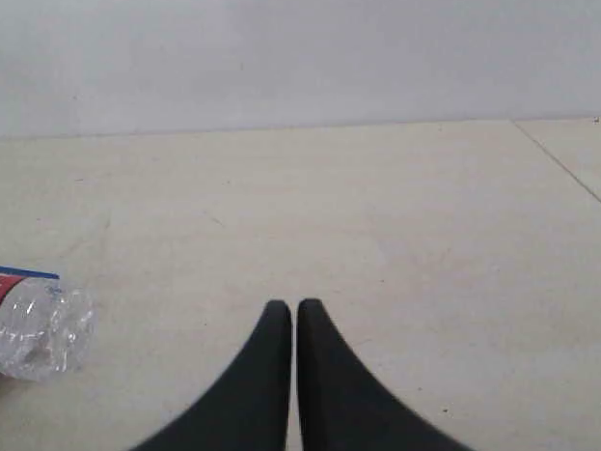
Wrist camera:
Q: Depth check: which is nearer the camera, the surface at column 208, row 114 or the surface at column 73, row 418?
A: surface at column 73, row 418
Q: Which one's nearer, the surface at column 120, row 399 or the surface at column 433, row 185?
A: surface at column 120, row 399
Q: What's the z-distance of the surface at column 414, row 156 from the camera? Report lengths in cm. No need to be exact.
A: 62
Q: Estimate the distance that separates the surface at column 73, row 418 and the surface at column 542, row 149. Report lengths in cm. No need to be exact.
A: 61
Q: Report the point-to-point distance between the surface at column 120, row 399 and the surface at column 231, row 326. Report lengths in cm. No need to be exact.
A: 9
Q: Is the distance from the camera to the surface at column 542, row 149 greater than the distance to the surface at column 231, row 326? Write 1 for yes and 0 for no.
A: 1
